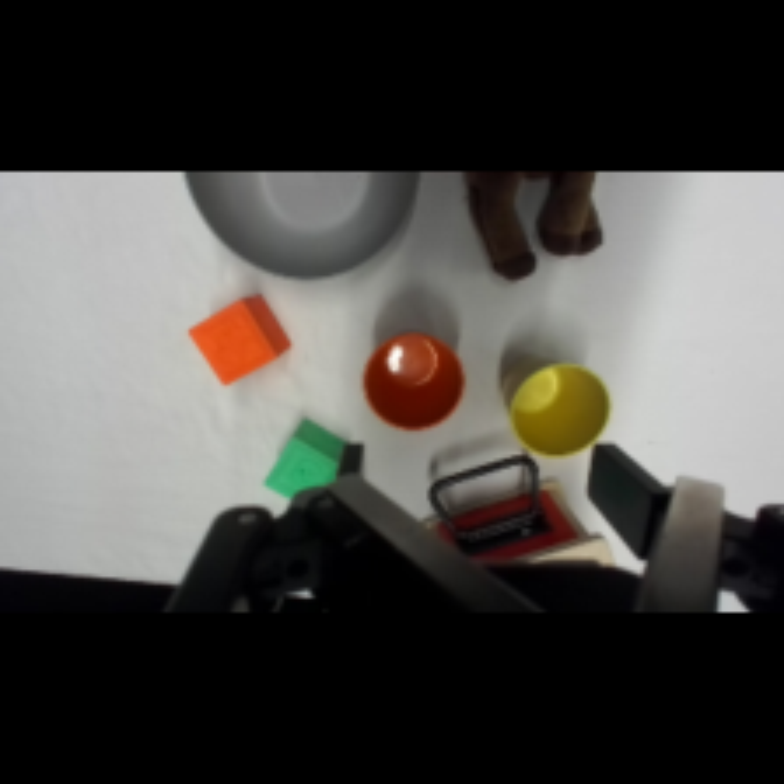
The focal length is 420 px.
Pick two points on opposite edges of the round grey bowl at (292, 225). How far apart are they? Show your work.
True size ≈ 14.7 cm
Opposite edges: (211, 225), (400, 225)
Apparent size = 400 − 211 = 189 px
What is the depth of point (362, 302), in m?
0.391
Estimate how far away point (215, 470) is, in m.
0.441
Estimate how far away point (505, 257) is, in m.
0.331
